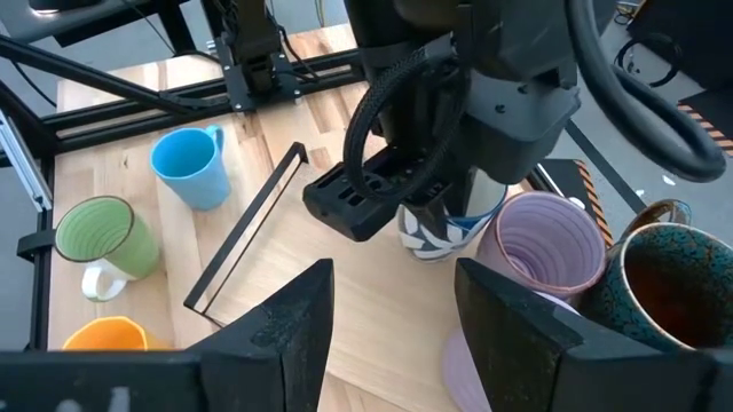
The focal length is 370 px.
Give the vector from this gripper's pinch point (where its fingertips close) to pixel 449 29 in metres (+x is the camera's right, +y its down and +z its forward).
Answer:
(0.022, -0.087, 0.031)

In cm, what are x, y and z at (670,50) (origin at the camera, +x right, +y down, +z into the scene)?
(164.7, -84.3, 197.0)

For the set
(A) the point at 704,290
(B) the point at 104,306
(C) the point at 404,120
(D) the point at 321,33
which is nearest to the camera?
(C) the point at 404,120

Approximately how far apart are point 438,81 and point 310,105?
0.534 meters

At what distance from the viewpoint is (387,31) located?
18.3cm

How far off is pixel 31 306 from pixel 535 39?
64.2 cm

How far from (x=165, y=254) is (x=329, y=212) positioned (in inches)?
16.62

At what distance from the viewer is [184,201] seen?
0.548m

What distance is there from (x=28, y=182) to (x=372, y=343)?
0.573m

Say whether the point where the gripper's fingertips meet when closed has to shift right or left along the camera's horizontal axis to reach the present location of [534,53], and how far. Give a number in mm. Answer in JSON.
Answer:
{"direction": "right", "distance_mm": 49}

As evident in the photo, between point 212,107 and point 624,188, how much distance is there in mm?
1773

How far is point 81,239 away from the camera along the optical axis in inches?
17.45

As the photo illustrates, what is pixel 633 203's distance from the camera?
162.7cm

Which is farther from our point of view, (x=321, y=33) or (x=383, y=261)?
(x=321, y=33)

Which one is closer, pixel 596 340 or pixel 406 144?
pixel 596 340

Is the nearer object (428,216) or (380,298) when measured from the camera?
(428,216)

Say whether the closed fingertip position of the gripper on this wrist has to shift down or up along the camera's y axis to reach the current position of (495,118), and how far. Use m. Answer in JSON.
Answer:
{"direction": "up", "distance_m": 0.062}

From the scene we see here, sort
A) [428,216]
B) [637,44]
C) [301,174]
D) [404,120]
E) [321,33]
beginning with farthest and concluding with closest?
[637,44]
[321,33]
[301,174]
[428,216]
[404,120]

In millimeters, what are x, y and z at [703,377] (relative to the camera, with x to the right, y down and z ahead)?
(34, 17, 37)

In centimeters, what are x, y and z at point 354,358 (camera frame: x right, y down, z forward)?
(-0.8, 13.6, 33.5)

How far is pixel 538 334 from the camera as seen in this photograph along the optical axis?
0.064m

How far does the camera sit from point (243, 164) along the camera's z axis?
0.615m

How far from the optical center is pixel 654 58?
2059 mm

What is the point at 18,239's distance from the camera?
531mm

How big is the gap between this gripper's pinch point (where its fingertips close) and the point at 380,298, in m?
0.264

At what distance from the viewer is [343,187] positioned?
0.205m

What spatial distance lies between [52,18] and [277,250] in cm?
72.9
